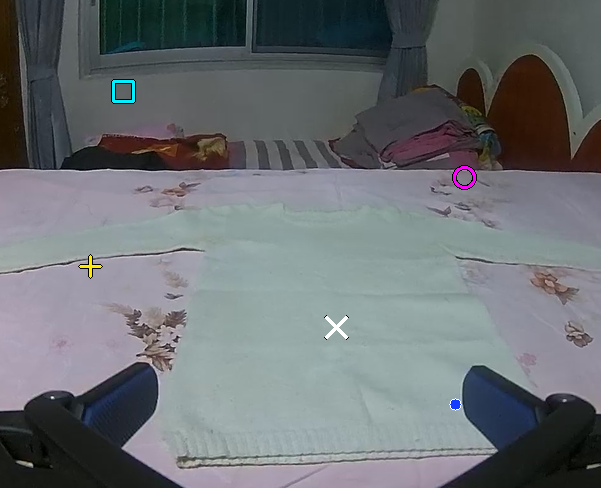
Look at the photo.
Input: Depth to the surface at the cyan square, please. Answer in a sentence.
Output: It's about 2203 mm away.
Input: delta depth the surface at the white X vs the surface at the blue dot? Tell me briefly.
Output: Estimated 112 mm.
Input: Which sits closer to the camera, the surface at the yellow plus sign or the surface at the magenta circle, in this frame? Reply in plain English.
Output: The surface at the yellow plus sign, by the look of it.
